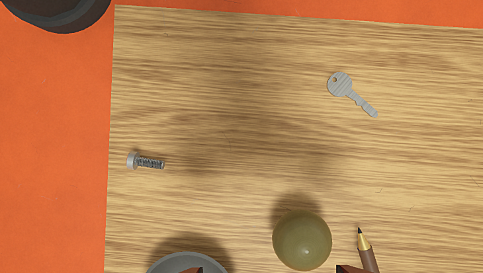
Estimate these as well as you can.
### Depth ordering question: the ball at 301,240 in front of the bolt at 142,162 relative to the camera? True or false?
True.

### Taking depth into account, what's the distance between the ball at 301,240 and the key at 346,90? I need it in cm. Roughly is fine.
13 cm.

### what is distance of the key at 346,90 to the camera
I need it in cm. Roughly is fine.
25 cm.

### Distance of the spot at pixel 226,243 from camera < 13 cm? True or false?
False.

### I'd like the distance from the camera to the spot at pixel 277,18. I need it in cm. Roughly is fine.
25 cm.

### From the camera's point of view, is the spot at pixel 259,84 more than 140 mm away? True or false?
True.

